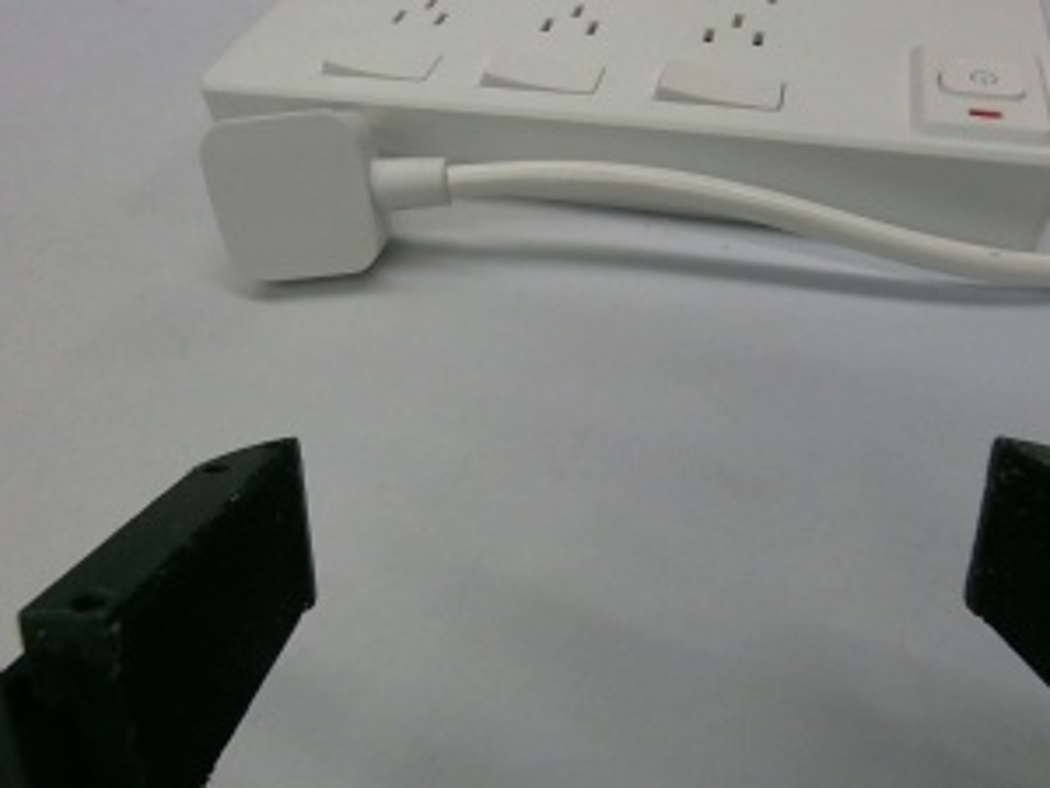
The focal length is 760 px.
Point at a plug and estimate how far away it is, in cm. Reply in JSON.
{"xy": [288, 194], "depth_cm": 16.8}
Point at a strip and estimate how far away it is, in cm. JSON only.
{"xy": [670, 82], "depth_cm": 18.0}
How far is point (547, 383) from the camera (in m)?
0.160
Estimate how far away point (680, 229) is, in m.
0.187
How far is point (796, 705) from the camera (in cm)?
11.7
